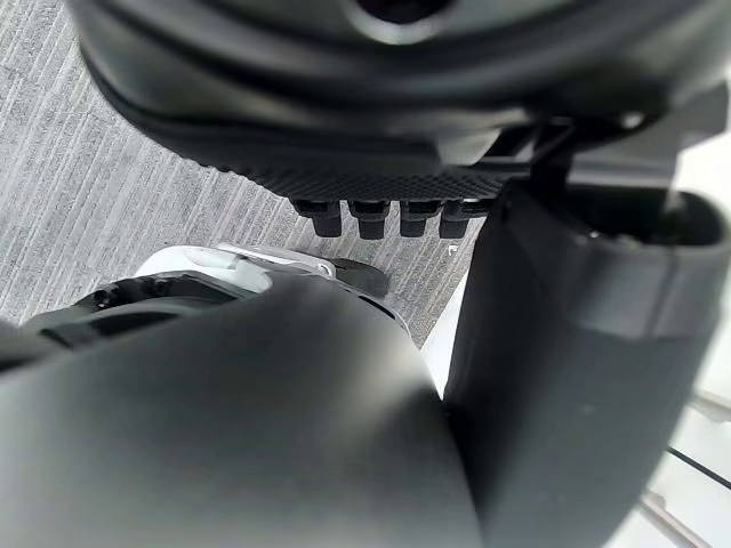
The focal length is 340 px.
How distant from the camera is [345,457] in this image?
62 mm

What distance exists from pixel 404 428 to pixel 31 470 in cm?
5.9

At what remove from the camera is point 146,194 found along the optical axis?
0.57 metres

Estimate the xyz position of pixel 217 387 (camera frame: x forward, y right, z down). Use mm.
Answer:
(65, -31, 18)

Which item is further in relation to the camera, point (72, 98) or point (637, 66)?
point (72, 98)

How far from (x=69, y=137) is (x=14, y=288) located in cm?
27.6

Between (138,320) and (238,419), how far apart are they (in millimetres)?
60

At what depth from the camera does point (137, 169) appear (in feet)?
1.85

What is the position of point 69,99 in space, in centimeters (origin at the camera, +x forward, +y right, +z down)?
(53.7, -50.2, -30.7)

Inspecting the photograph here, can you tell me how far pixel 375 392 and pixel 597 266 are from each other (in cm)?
5.5

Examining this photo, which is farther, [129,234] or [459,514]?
[129,234]

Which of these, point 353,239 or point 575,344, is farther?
point 353,239

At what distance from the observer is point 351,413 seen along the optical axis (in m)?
0.07

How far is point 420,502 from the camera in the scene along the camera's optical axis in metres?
0.06

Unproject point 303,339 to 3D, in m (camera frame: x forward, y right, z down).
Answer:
(0.084, -0.019, 0.012)

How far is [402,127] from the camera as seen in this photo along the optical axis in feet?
0.16

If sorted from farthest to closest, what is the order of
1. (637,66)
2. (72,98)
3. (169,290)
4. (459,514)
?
(72,98) → (169,290) → (459,514) → (637,66)

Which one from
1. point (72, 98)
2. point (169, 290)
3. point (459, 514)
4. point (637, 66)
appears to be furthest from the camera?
point (72, 98)

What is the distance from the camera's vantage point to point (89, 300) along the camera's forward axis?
14.8cm

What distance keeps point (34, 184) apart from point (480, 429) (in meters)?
0.79

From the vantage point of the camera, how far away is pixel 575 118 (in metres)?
0.05

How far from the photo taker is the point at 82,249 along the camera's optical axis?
570mm

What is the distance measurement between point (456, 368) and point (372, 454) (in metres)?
0.03
